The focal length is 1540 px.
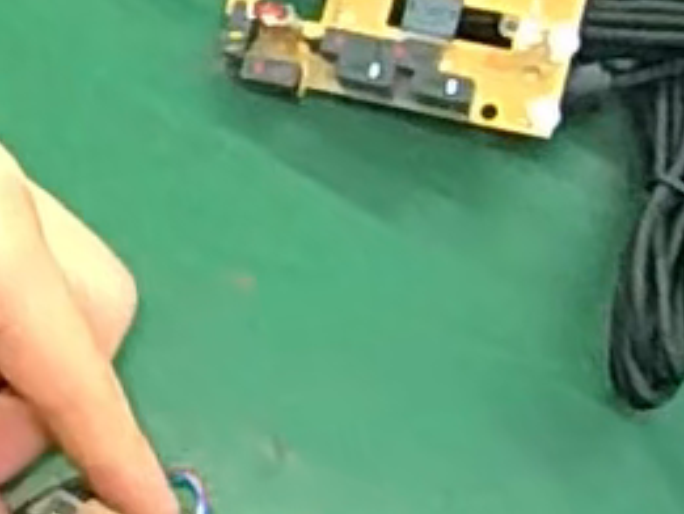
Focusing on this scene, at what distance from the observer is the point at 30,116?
35.0 cm

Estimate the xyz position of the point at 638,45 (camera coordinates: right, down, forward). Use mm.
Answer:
(65, -47, 345)

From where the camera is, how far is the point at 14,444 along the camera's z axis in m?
0.316

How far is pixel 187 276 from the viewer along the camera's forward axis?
0.344 metres

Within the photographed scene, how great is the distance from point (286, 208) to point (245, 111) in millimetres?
25

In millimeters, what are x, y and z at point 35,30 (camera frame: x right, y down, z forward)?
(-72, -53, 355)

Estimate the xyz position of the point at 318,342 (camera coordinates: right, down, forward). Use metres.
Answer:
(-0.005, 0.019, 0.343)

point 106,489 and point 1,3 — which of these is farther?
point 1,3

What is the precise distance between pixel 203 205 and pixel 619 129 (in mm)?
98

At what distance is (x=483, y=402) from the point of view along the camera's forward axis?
0.343m

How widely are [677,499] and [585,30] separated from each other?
104mm

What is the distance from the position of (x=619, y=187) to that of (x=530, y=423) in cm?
5.9

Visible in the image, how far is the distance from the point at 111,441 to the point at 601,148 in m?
0.136

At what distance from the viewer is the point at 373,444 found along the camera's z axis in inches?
13.36

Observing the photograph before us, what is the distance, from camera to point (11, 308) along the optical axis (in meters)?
0.272

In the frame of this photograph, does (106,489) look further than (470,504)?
No

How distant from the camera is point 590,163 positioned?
35.9cm

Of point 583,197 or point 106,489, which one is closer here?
point 106,489

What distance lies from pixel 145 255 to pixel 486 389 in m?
0.081

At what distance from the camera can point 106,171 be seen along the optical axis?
0.348 metres

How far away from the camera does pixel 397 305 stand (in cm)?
34.6
